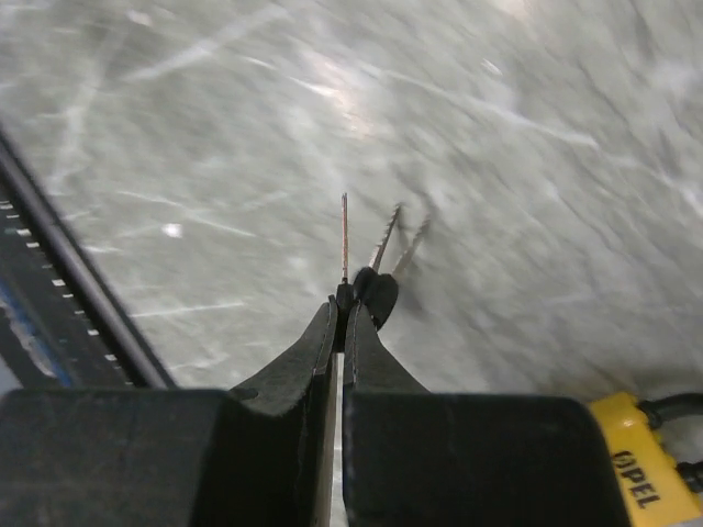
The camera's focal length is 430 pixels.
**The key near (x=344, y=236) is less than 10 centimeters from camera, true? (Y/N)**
N

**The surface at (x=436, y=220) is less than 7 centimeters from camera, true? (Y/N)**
N

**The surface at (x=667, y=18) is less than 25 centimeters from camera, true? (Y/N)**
Y

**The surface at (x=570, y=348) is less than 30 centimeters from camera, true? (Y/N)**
Y

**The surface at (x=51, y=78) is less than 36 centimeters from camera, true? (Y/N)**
Y

